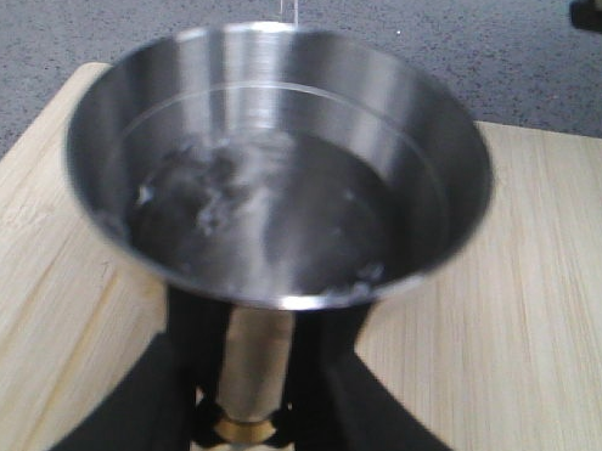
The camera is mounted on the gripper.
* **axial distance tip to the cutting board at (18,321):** 3 inches
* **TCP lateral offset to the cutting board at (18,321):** left by 3 inches
